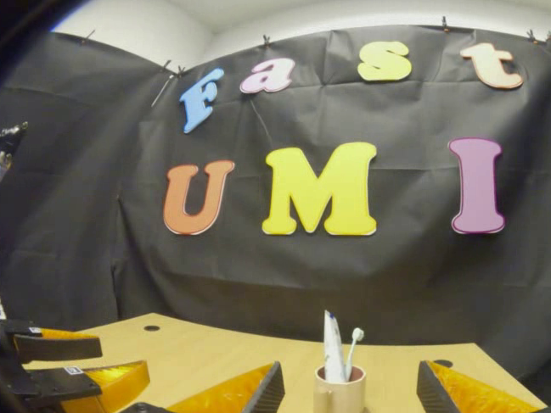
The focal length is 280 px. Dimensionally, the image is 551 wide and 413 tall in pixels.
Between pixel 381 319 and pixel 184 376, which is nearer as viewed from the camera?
pixel 184 376

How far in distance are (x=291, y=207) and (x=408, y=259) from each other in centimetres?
39.1

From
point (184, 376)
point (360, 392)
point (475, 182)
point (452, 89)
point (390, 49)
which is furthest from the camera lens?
point (390, 49)

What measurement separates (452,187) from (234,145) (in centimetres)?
77.7

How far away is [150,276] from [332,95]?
1049mm

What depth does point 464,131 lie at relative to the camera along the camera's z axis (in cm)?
65.0

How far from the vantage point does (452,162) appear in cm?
63.9

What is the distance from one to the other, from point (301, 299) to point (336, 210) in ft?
1.020

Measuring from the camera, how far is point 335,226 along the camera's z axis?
759 millimetres

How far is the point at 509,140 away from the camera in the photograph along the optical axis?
550 millimetres

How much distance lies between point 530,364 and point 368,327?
510mm

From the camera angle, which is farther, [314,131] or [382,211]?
[314,131]

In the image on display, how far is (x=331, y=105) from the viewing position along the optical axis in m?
0.906

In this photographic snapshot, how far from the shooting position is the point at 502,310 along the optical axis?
467mm

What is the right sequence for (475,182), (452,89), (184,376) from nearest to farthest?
(184,376), (475,182), (452,89)

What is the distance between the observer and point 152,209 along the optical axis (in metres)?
1.109

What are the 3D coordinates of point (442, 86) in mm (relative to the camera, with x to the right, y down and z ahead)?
(531, -515, 739)

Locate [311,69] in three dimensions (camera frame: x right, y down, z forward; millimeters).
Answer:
(99, -653, 1007)

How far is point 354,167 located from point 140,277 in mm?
1003

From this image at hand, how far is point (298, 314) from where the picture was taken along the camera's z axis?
0.735 metres

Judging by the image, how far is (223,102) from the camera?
3.794ft

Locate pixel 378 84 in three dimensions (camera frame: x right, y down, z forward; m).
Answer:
(0.330, -0.523, 0.855)
